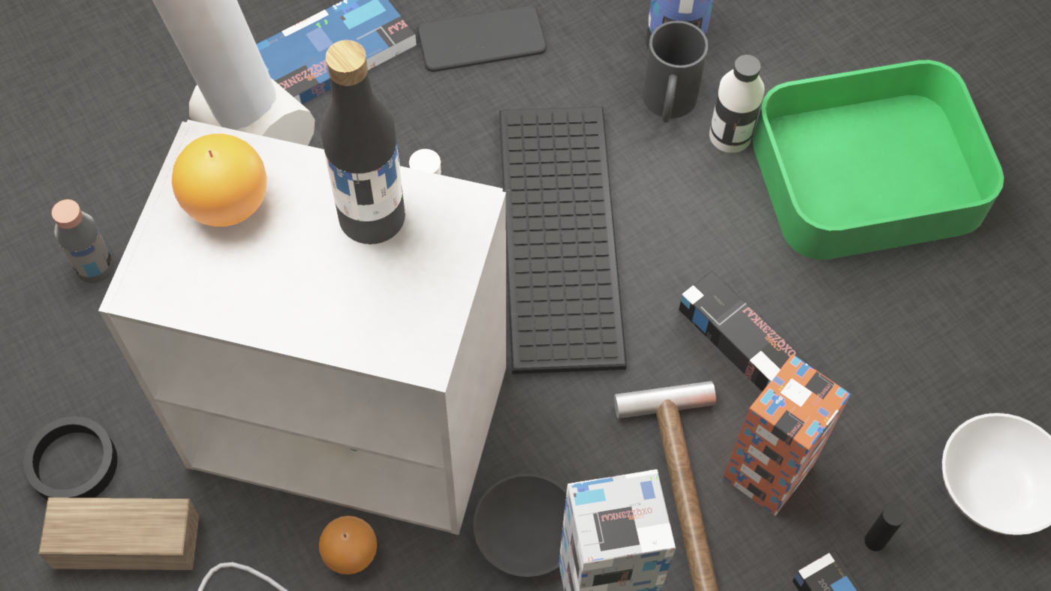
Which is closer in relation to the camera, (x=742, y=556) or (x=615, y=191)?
(x=742, y=556)

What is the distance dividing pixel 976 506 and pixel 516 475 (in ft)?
1.641

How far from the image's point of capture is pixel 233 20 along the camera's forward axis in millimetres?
1342

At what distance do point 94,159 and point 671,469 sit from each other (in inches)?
31.55

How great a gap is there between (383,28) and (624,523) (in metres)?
0.927

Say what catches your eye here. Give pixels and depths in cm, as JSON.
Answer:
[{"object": "bowl", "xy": [1000, 473], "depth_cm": 155.3}, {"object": "box", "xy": [736, 330], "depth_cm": 159.1}]

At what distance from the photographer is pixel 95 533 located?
1456 millimetres

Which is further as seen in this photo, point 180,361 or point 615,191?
point 615,191

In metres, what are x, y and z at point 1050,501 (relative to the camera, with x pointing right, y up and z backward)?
(0.563, -0.221, -1.516)

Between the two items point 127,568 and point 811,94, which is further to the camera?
point 811,94

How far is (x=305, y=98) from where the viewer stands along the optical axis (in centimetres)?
177.2

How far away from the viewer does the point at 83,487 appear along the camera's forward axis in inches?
59.51

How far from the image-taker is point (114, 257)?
5.484ft

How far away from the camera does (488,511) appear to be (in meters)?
1.515

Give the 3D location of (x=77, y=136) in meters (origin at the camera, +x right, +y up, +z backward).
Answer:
(-0.555, 0.197, -1.751)

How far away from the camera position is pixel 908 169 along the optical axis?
173.9cm

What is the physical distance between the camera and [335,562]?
145.6cm

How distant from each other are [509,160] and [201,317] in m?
0.601
